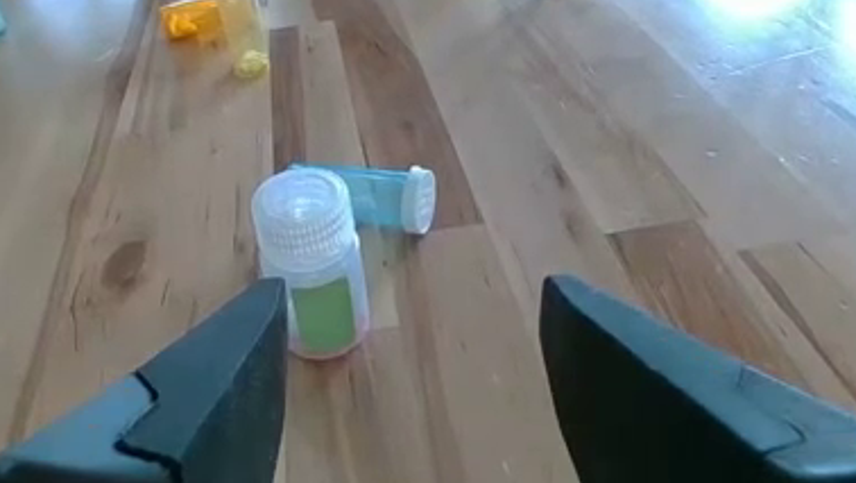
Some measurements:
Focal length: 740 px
To be in line with the white cap at 304,223, the fingertips should slide 26 mm left.
Measured along the approach axis, the fingertips are short of the white cap at 304,223 by 111 mm.
